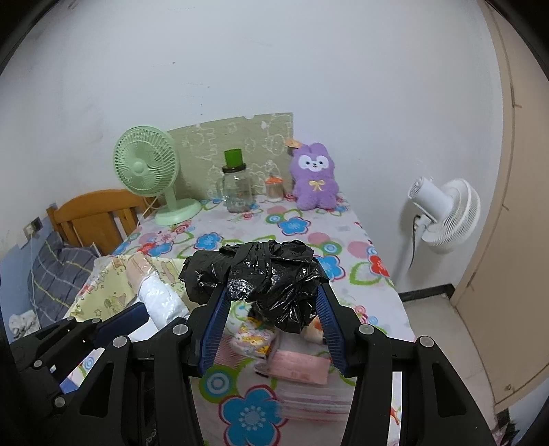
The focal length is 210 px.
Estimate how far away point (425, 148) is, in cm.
61.1
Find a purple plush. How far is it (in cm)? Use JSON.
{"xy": [311, 166], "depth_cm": 59.3}
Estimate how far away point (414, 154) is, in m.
0.631
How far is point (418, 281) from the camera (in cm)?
98.7
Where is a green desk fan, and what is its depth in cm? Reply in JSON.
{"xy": [145, 158], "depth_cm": 46.0}
